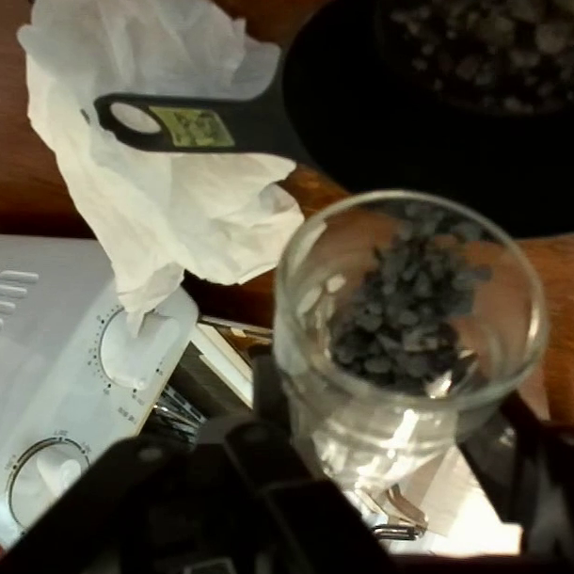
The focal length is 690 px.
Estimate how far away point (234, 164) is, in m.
0.233
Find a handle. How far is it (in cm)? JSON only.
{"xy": [199, 124], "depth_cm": 19.4}
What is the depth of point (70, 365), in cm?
29.6
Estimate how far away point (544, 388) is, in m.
0.315
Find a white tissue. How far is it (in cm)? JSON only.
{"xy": [186, 212], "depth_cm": 24.4}
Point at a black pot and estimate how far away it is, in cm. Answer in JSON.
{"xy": [554, 171], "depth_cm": 17.0}
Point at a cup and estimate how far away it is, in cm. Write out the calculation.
Pixel: (349, 273)
Edge pixels: (288, 399), (510, 238)
Apparent size = sqrt((510 - 288)^2 + (399 - 238)^2) = 274 px
True size: about 5.6 cm
Distance from the camera = focal length * true size / apparent size = 690 * 5.6 / 274 = 14.1 cm
